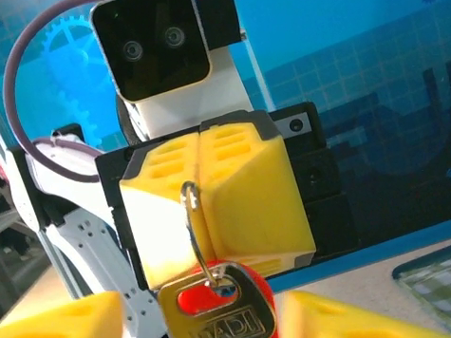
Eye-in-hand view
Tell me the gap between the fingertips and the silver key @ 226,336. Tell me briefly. The silver key @ 226,336 lies roughly 1.7 cm from the fingertips.
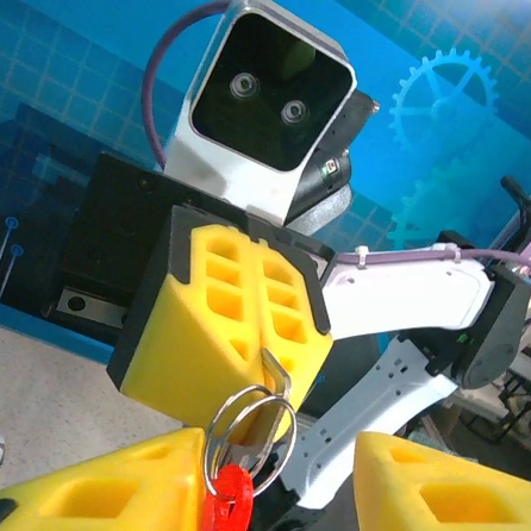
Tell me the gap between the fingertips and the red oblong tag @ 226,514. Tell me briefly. The red oblong tag @ 226,514 lies roughly 1.6 cm from the fingertips.
